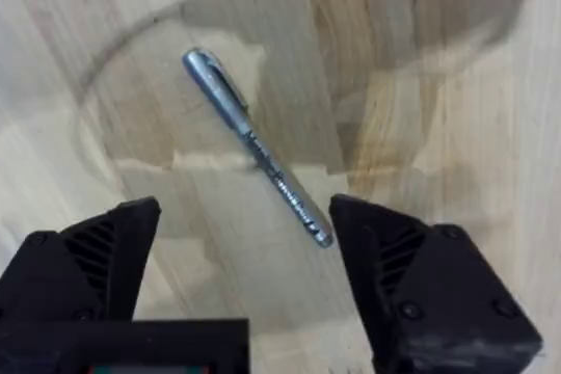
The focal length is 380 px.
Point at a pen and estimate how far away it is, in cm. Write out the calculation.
Position in the image: (256, 145)
Edge pixels: (190, 50), (333, 240)
Apparent size = sqrt((333 - 190)^2 + (240 - 50)^2) = 238 px
True size: about 14.0 cm
Distance from the camera = focal length * true size / apparent size = 380 * 14.0 / 238 = 22.4 cm
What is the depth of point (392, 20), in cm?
18.4
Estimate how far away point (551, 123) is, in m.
0.20
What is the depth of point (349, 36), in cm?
18.8
